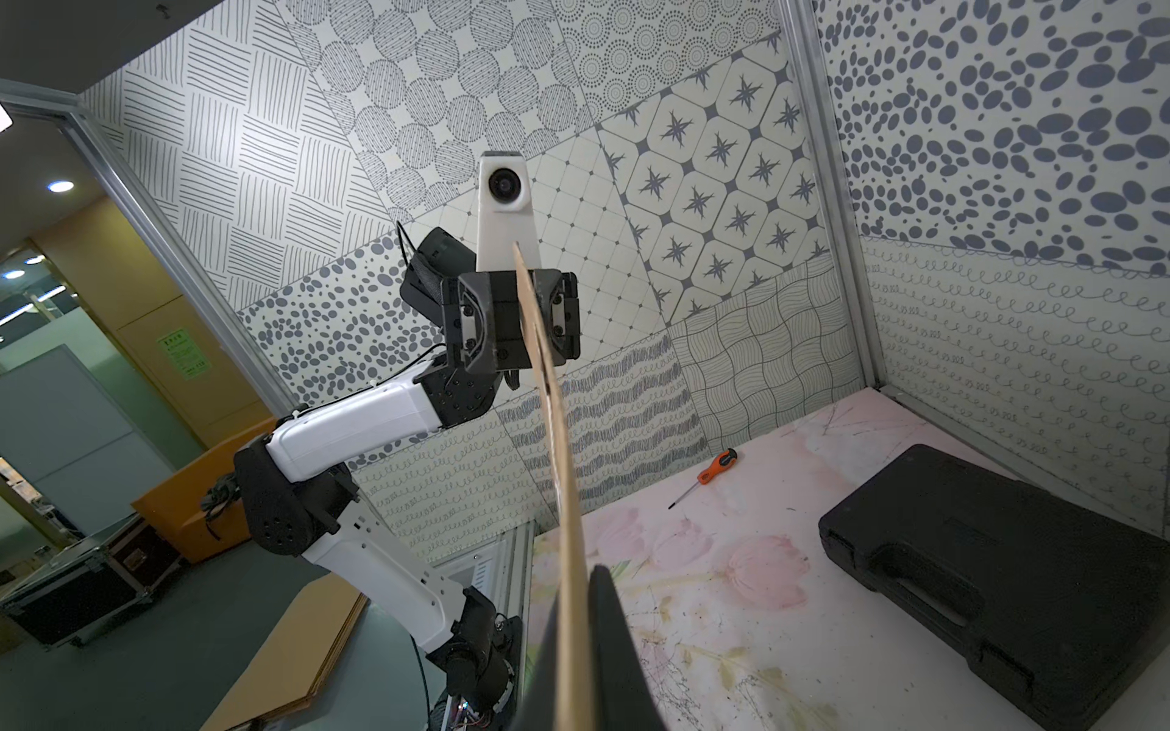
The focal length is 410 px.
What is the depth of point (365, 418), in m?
0.402
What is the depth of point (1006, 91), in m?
0.400
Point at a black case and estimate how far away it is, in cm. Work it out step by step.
Pixel: (988, 571)
Endpoints: (945, 641), (1058, 498)
Size in pixels = √((1058 − 945)² + (641 − 498)²) = 182 px
True size ≈ 18.4 cm
Distance from the camera = focal length × true size ÷ size in pixels = 410 × 18.4 ÷ 182 = 41.5 cm
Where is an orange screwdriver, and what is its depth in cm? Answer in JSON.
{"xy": [708, 474], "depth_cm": 74.5}
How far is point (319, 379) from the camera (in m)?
0.745
